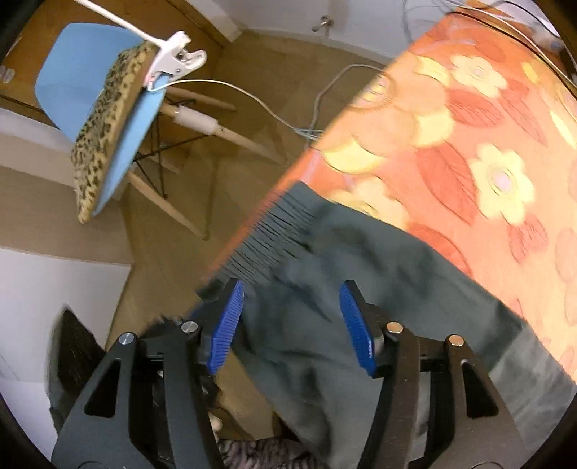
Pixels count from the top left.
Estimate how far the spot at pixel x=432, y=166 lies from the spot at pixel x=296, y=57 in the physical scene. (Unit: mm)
803 millimeters

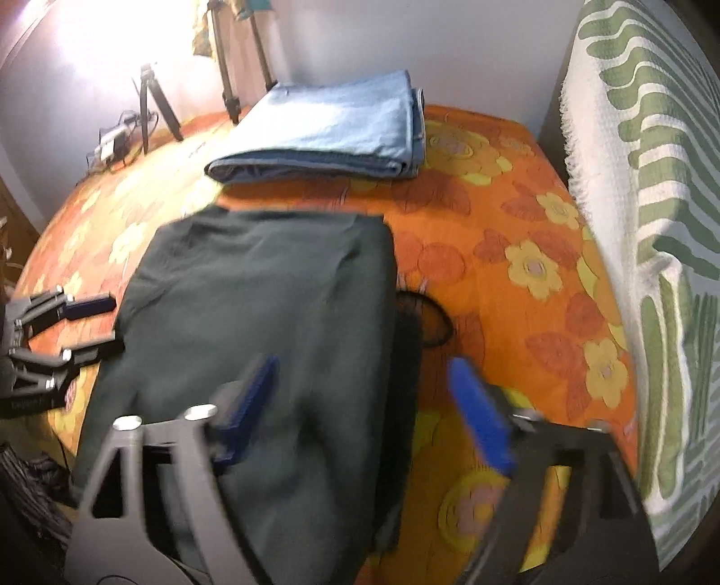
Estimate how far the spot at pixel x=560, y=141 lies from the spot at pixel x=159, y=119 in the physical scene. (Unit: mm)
834 millimeters

